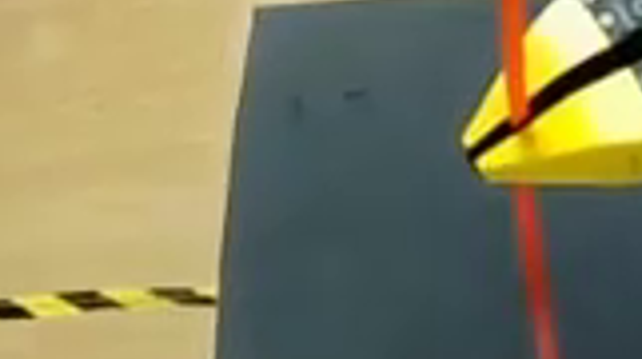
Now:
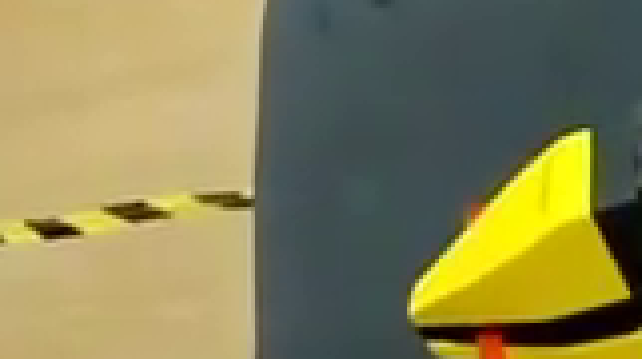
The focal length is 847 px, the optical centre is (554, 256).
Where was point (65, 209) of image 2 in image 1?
[19, 290]
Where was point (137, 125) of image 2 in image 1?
[96, 213]
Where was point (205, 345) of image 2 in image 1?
out of view
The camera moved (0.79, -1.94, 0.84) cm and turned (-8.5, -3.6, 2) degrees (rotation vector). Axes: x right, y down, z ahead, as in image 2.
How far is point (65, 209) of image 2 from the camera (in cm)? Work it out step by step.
In image 1: (19, 290)
Lens distortion: too large to triangulate
Estimated depth: about 136.5 cm
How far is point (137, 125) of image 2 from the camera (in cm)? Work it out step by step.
In image 1: (96, 213)
Lens distortion: too large to triangulate
Estimated depth: about 140.5 cm
